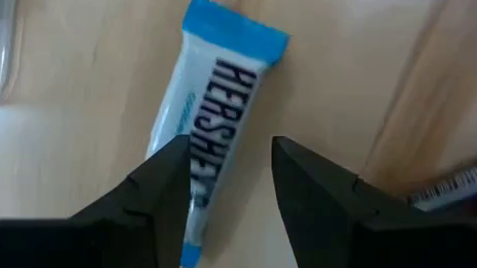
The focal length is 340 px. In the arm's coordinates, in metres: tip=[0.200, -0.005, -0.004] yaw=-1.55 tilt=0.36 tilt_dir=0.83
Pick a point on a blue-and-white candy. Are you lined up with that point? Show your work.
Blue-and-white candy: at (220, 113)
Going straight down, the gripper lands at: (232, 149)
Gap right in the image: about -0.004 m
Gap up in the image: about 0.012 m
Image right, in the arm's axes = (cos(yaw), sin(yaw)) = (cos(-1.55), sin(-1.55)) = (0.021, -1.000)
Image up, in the arm's axes = (-sin(yaw), cos(yaw)) = (1.000, 0.021)
Move = gap right * image right + gap up * image up = -0.004 * (0.021, -1.000) + 0.012 * (1.000, 0.021) = (0.012, 0.004) m
Goal = tip + move = (0.200, -0.005) + (0.012, 0.004) = (0.212, -0.001) m
Length of the move = sqrt(0.012^2 + 0.004^2) = 0.013 m
Lined up (within 0.02 m)? 0.013 < 0.02, so yes
